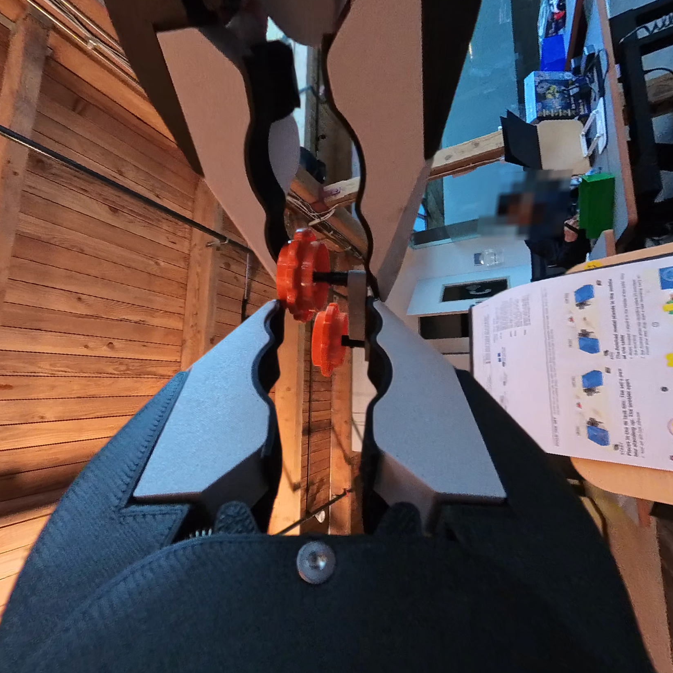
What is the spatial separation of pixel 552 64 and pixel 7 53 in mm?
3145

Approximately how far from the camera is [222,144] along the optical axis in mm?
107

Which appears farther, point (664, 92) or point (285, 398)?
point (285, 398)

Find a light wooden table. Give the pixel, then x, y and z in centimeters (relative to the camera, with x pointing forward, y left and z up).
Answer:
[635,487], at (45.5, -39.8, -20.1)

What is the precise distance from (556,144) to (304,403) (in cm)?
336.1

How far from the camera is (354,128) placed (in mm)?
95

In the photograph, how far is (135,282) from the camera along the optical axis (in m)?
2.315

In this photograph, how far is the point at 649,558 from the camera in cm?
369.1

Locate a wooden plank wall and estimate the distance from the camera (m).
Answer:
(61,278), 1.920 m

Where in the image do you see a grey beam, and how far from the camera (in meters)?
[357,308], 0.142 meters

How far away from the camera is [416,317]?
4904mm

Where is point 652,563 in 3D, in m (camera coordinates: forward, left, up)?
(3.618, -3.325, -2.383)

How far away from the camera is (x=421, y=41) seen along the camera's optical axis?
0.080m

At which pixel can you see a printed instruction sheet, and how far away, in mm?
[593,364], 501 mm

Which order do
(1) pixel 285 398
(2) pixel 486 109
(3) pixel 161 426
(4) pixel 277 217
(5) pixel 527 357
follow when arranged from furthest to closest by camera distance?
(2) pixel 486 109 > (1) pixel 285 398 > (5) pixel 527 357 > (4) pixel 277 217 > (3) pixel 161 426

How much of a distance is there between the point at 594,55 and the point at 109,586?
2.542m

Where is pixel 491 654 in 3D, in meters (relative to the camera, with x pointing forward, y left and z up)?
(0.043, -0.019, -0.040)

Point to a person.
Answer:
(555, 245)

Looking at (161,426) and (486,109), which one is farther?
(486,109)

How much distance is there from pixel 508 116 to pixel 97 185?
2516mm

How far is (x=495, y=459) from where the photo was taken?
7.0 cm

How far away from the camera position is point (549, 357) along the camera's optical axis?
547 millimetres
